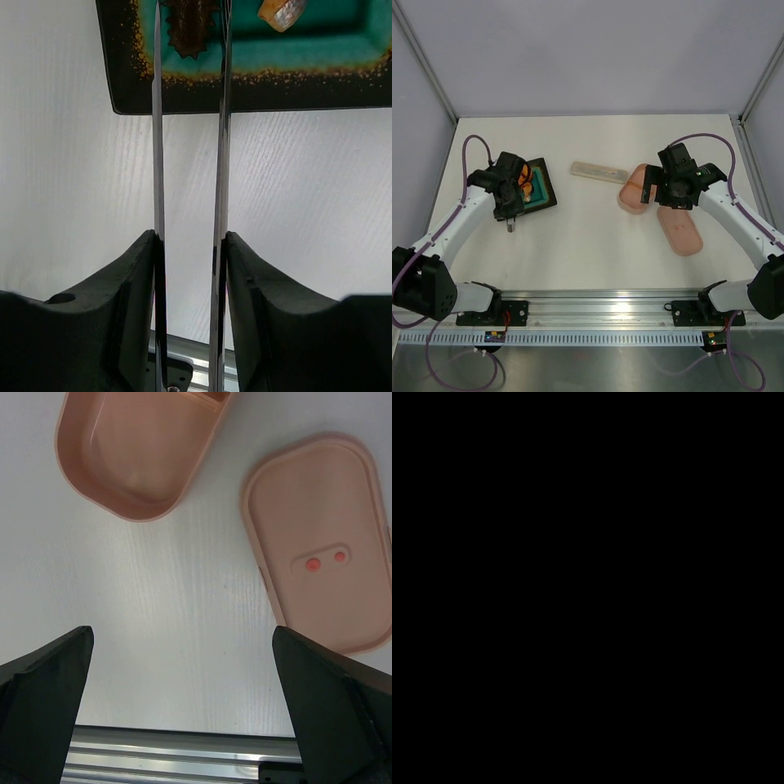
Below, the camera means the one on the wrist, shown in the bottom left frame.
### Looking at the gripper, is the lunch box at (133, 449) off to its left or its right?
Left

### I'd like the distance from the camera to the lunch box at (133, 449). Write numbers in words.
Ten inches

